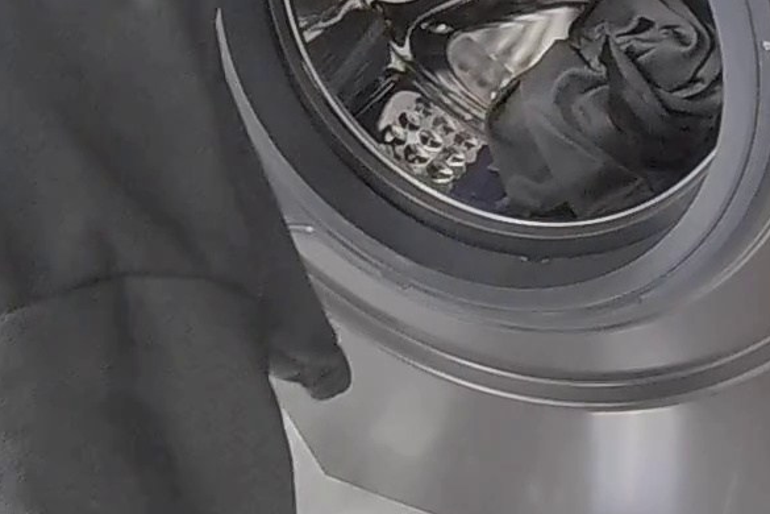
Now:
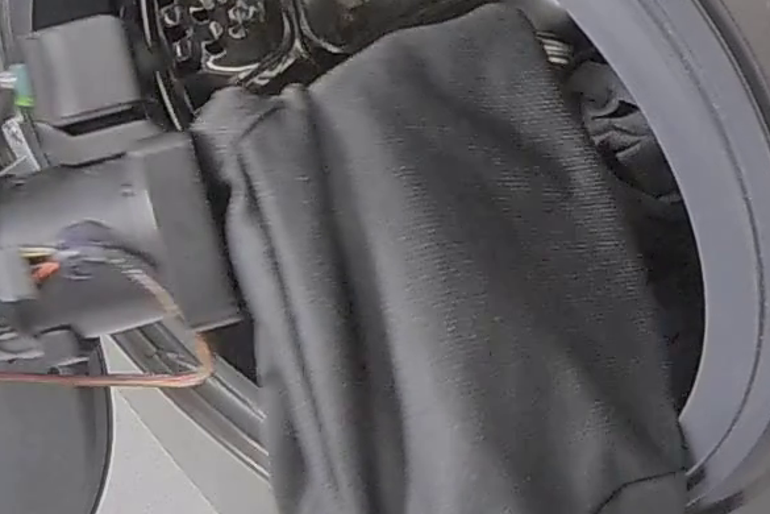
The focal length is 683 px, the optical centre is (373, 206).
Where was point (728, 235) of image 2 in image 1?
[734, 16]
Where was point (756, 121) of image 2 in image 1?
out of view
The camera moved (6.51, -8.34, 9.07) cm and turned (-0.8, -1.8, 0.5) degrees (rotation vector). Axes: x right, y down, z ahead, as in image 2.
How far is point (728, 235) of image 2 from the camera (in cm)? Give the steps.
Match in image 1: (734, 16)
Lens distortion: too large to triangulate
Estimated depth: about 14.3 cm
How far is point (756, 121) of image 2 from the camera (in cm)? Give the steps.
Match in image 1: out of view, so can't triangulate
Estimated depth: about 12.5 cm
